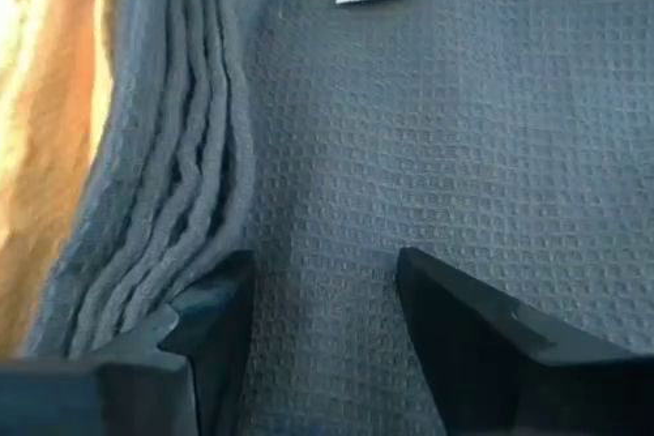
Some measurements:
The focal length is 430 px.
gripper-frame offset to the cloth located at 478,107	45 mm right, 38 mm up, 29 mm forward
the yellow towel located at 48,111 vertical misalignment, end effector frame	39 mm up
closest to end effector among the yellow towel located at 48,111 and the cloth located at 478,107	cloth
